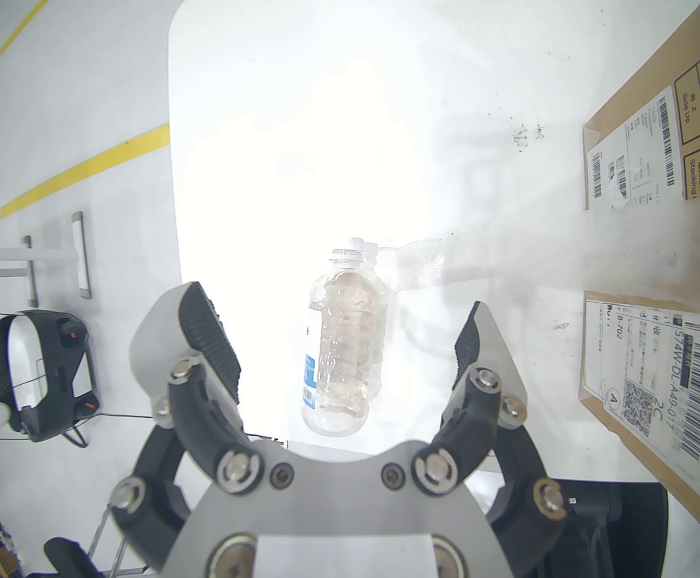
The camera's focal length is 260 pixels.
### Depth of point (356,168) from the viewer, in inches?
Approximately 10.4 in

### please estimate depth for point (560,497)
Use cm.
Approximately 6.3 cm

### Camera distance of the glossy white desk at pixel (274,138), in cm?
Approximately 29.0 cm

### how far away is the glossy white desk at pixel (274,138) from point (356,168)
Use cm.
Approximately 10.6 cm

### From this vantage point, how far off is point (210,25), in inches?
Approximately 11.9 in

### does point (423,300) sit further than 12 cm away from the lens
Yes

